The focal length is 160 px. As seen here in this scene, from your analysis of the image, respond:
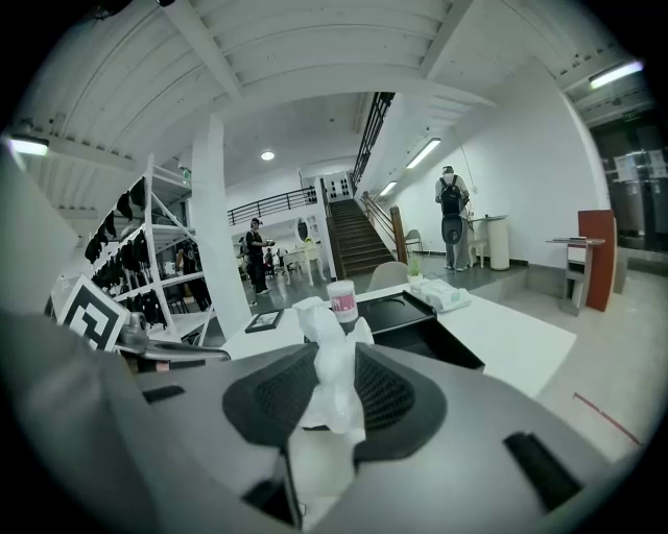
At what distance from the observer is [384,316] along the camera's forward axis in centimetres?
30.0

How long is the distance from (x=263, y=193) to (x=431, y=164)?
5898mm

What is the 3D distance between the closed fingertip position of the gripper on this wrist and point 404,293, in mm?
323

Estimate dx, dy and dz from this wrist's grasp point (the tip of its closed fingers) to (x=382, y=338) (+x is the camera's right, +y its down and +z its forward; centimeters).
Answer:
(8.6, 7.0, 14.8)

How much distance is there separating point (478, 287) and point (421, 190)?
9.585ft

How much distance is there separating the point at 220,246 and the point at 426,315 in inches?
62.74

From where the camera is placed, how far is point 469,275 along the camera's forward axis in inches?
76.97

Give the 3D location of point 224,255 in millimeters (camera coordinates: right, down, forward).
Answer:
(-1035, -114, 1275)

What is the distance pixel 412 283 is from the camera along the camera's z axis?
0.591 metres

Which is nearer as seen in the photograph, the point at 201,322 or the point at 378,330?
the point at 378,330

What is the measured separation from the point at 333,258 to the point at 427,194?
2.731 metres

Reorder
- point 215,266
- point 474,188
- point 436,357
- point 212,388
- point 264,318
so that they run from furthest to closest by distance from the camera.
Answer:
point 474,188 > point 215,266 > point 264,318 > point 436,357 > point 212,388

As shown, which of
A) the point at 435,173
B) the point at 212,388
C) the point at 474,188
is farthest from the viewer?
the point at 435,173

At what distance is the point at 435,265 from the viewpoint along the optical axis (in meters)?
2.898

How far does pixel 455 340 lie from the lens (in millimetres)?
192

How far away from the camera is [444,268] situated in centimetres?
255.8

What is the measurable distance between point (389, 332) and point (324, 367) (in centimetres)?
18.8

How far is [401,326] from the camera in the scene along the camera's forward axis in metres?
0.253

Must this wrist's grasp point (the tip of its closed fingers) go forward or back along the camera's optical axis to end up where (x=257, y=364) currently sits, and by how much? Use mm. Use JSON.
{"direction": "back", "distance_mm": 39}

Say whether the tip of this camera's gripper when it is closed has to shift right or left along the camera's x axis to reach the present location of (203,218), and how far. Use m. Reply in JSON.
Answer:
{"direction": "left", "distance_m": 1.201}

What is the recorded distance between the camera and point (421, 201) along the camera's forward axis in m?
3.585

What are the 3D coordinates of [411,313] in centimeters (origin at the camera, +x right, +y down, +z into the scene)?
(14.5, 9.0, 28.4)

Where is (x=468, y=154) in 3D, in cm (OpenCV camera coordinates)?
(227.5, -195.9, 191.0)

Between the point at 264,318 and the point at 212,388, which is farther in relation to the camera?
the point at 264,318

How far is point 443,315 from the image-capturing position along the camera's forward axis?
35.5cm

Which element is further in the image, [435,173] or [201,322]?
[435,173]

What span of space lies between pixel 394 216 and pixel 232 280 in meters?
2.962
